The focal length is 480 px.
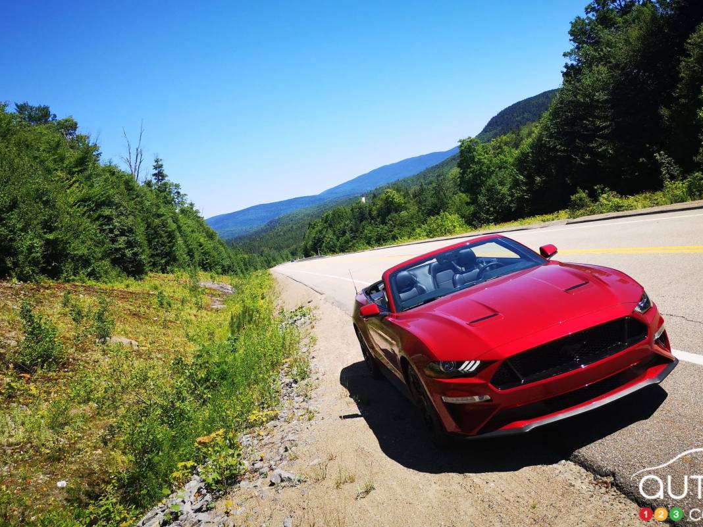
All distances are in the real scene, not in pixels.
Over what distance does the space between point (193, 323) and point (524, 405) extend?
45.5 feet

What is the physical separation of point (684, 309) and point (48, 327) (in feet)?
36.2

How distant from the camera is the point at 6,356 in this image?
872 centimetres

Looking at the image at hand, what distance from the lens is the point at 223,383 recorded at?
7.89m

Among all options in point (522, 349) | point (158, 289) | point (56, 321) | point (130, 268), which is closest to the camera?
point (522, 349)

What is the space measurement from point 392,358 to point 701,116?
19.0 meters

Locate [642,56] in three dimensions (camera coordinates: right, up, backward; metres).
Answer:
(22.44, 15.91, -36.66)

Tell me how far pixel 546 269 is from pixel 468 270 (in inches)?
33.4

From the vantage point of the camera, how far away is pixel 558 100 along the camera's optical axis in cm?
4467

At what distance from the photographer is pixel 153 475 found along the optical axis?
5.12 meters

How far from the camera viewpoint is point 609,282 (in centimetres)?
374

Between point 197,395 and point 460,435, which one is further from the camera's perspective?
point 197,395

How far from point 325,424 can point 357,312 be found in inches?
65.1

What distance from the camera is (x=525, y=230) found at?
20.0 metres

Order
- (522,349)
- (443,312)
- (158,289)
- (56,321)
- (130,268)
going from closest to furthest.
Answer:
(522,349)
(443,312)
(56,321)
(158,289)
(130,268)

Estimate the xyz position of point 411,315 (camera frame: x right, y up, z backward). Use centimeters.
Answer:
(55, -48, -442)

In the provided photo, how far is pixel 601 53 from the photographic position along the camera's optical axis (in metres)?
45.2

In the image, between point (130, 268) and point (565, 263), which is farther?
point (130, 268)

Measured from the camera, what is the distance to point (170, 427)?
6573 millimetres

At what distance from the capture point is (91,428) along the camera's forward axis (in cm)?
709

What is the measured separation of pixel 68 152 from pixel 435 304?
32.5 metres

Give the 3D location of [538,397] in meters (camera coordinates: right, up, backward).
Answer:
(1.23, -0.88, -3.13)

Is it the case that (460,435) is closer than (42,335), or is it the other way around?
(460,435)
